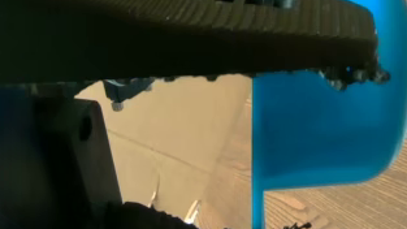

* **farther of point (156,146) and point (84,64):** Point (156,146)
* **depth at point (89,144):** 0.142m
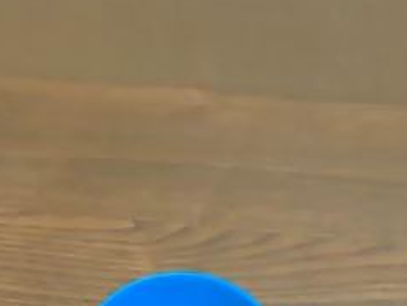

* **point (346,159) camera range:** 0.496m
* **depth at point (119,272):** 0.356m
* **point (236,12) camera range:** 0.584m
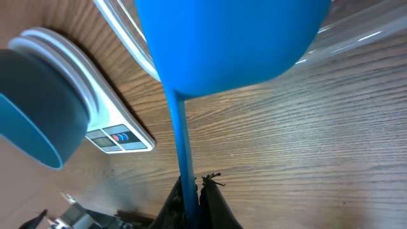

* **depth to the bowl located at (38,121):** 0.205m
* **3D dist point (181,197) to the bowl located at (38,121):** 0.209m
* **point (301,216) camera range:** 0.278m
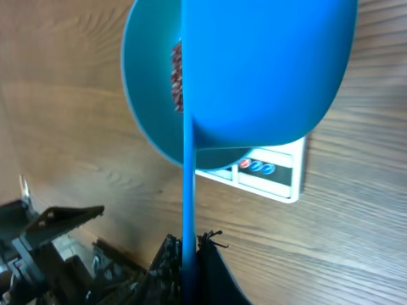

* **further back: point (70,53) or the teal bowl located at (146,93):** Point (70,53)
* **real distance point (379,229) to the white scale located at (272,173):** 0.114m
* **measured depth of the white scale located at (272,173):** 0.302m
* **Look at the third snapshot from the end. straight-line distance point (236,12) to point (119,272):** 0.330m
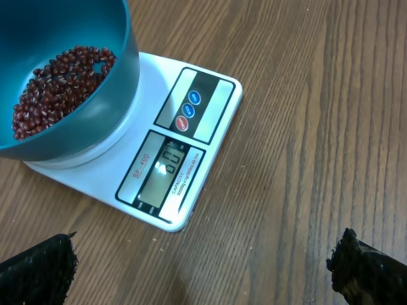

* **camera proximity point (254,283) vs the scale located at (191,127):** Point (254,283)
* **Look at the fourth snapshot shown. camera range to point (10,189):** 0.892m
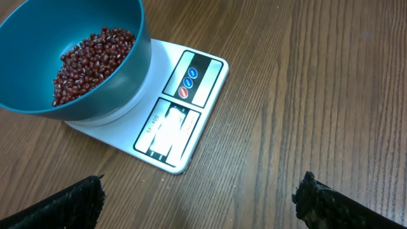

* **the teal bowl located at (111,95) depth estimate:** 0.187m
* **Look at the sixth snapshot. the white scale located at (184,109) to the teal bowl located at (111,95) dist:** 0.082m
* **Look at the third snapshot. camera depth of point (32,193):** 0.885m
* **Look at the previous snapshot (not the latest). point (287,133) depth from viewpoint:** 0.249m
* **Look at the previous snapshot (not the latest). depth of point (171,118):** 0.252m
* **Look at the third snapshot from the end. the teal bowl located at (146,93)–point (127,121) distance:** 0.183m
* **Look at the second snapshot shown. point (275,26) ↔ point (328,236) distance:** 0.269m
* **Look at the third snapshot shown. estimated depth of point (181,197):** 0.070m
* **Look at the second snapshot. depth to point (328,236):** 0.397m
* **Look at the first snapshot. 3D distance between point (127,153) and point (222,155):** 0.208m
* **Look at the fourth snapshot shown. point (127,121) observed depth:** 0.462m
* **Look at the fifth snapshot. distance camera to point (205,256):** 0.221m
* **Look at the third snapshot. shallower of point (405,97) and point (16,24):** Point (405,97)
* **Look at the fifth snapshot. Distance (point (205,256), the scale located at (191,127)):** 0.110m
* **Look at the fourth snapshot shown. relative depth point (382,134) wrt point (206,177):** -0.143m
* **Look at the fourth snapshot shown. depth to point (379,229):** 0.270m
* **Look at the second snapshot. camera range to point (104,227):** 0.398m
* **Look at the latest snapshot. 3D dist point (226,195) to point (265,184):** 0.043m
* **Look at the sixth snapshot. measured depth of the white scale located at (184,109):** 0.241m
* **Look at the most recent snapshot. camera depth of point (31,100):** 0.219m
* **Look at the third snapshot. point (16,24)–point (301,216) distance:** 0.489m
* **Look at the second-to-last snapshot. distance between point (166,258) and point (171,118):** 0.121m
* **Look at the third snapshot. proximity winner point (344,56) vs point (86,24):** Point (344,56)
